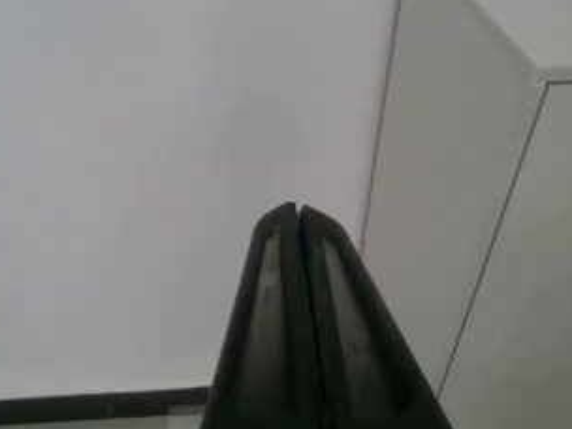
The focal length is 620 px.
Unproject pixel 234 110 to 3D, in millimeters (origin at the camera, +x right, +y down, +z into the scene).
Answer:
(-53, -105, 633)

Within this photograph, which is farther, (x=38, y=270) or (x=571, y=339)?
(x=38, y=270)

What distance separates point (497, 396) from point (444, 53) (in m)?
0.291

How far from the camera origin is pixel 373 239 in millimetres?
709

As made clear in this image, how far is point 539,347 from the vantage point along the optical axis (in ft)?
1.624

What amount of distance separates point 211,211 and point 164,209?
54 millimetres

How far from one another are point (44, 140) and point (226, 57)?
0.207 m

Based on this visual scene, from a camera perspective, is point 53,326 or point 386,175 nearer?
point 386,175

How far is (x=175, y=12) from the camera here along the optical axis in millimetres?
563

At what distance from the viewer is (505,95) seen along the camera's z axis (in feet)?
1.248

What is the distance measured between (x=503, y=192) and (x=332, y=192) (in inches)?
13.13

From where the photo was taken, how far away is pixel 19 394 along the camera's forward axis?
89.3cm

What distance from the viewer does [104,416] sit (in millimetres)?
946

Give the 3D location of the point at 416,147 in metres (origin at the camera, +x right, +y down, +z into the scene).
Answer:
(0.113, -0.058, 0.552)

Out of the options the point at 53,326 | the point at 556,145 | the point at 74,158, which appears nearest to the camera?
the point at 556,145

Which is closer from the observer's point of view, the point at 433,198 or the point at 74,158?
the point at 433,198

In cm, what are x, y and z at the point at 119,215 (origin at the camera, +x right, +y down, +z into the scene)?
(-19.2, 0.1, 70.3)

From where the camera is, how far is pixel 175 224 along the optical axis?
72.2 cm

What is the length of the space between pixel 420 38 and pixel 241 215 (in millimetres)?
294

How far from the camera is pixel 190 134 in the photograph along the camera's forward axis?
2.121ft

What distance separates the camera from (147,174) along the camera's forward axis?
671mm

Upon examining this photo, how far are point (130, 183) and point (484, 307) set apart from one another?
398mm

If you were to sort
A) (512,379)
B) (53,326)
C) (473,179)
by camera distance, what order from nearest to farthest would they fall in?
(473,179)
(512,379)
(53,326)
